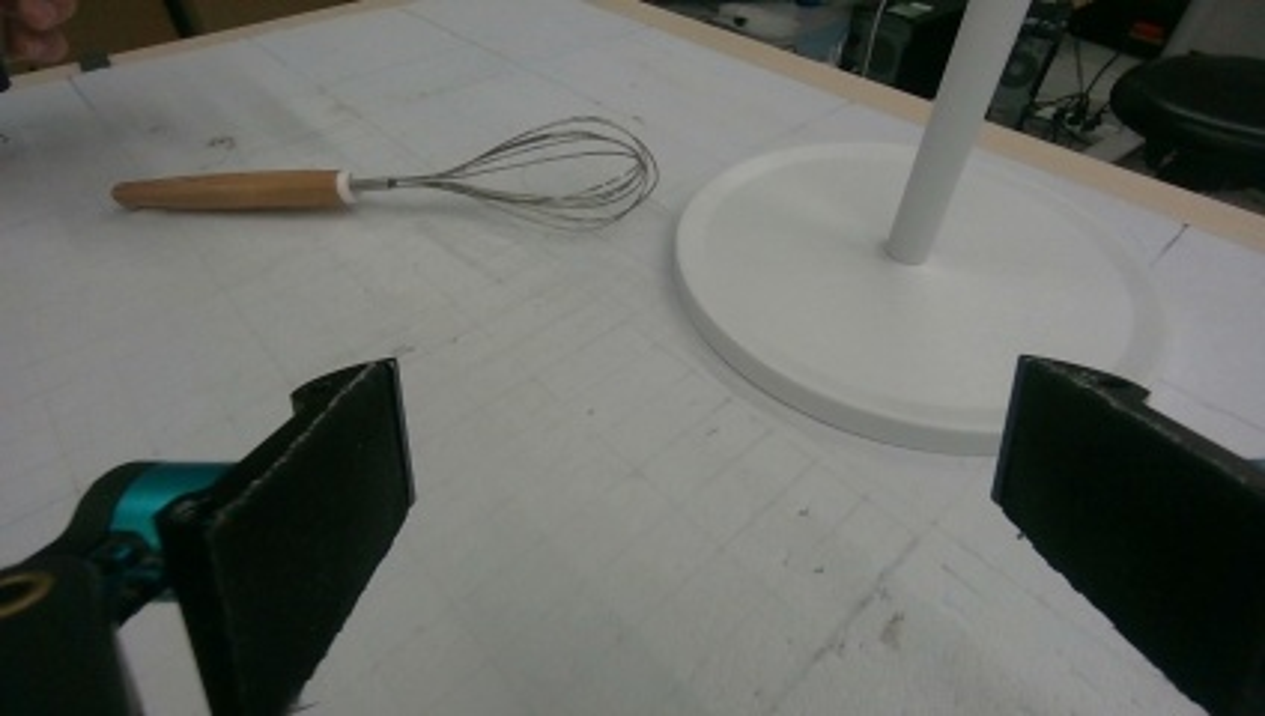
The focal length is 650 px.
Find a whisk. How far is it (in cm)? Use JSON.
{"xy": [568, 174], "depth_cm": 36.0}
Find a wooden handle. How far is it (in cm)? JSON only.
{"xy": [308, 186], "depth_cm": 31.7}
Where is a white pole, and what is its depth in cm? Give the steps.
Location: (923, 201)
Endpoints: (931, 118), (975, 136)
Size in the image = sqrt((975 - 931)^2 + (136 - 118)^2) = 48 px
Actual size ≈ 1.8 cm
Distance = focal length * actual size / size in the image = 650 * 1.8 / 48 = 24.4 cm
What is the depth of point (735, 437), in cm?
22.7
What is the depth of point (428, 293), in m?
0.284
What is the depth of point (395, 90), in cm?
44.3
